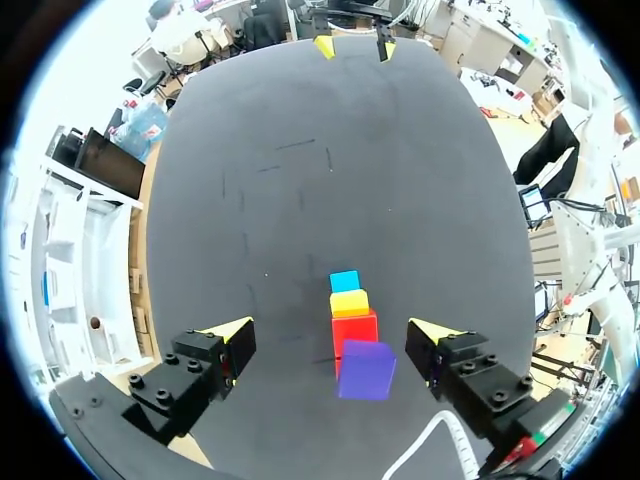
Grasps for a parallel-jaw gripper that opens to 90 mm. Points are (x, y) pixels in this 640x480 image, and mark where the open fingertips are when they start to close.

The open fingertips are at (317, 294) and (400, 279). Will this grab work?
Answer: No

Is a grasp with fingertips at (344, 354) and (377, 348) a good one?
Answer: No

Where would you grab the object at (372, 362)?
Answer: [[320, 353], [400, 348]]

